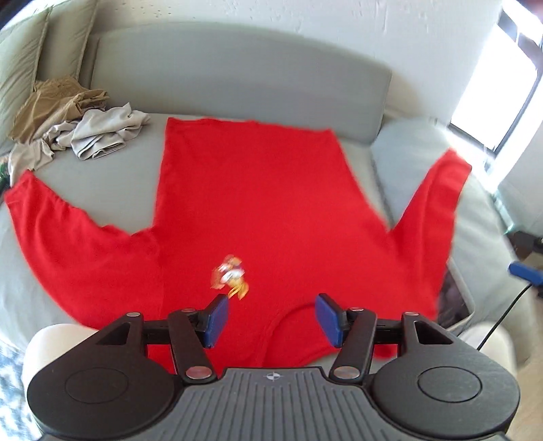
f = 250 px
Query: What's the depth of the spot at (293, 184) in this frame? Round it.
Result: 0.42m.
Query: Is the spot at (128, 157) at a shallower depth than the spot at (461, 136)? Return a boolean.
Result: True
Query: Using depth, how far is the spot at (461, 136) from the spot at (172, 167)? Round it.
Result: Straight line: 1.11m.
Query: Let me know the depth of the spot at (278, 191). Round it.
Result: 0.40m.
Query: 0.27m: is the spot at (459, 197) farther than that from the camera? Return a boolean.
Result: True
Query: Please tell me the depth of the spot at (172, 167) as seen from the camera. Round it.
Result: Approximately 0.39m.
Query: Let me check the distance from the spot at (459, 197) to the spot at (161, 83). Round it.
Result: Straight line: 0.75m.
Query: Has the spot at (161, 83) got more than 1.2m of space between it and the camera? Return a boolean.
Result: False
